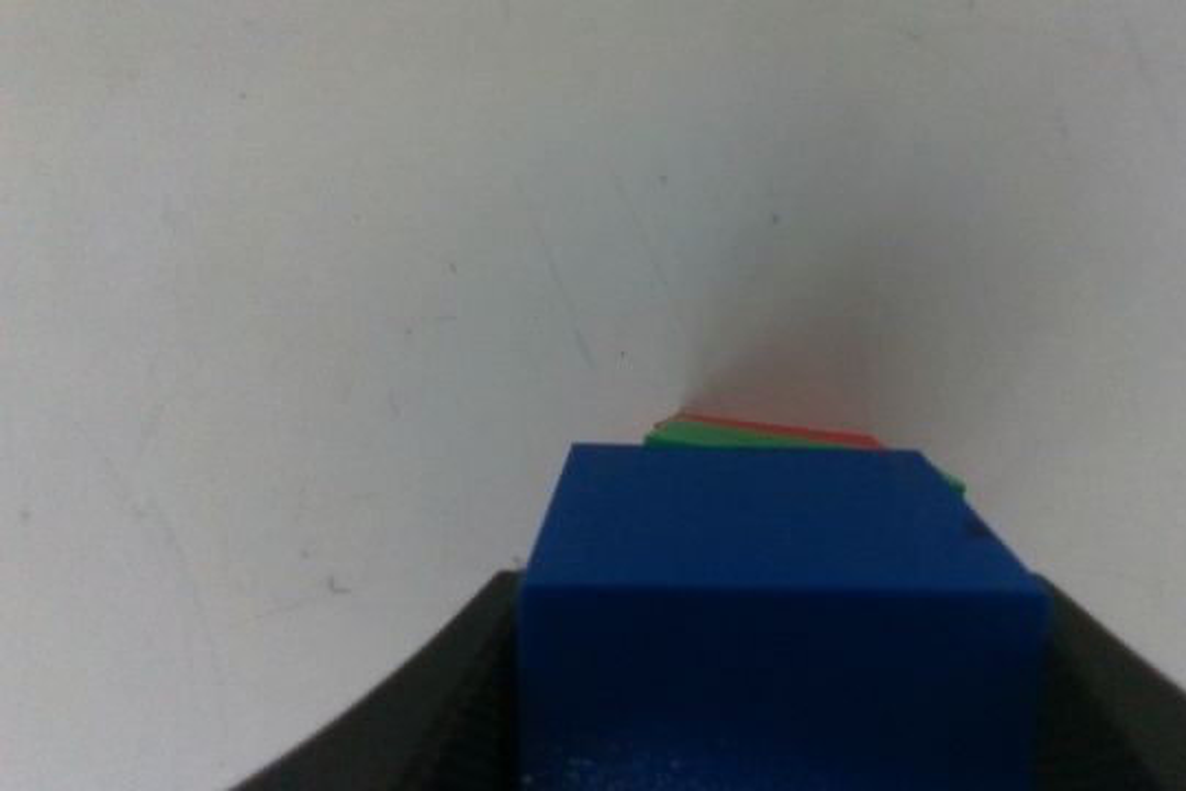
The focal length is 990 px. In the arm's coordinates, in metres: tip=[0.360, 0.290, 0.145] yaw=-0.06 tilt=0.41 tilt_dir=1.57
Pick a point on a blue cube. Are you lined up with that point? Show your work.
Blue cube: at (782, 611)
Where the gripper would land: (749, 668)
Error right in the image ≈ 0.004 m
Error up in the image ≈ 0.007 m
Image right, in the arm's axes = (cos(yaw), sin(yaw)) = (cos(-0.06), sin(-0.06)) = (0.998, -0.060)
Image up, in the arm's axes = (-sin(yaw), cos(yaw)) = (0.060, 0.998)
Move = error right × image right + error up × image up = 0.004 × (0.998, -0.060) + 0.007 × (0.060, 0.998) = (0.004, 0.007) m
Goal = tip + move = (0.360, 0.290) + (0.004, 0.007) = (0.364, 0.297) m
Length of the move = √(0.004² + 0.007²) = 0.008 m
Lined up (within 0.02 m)? 0.008 < 0.02, so yes
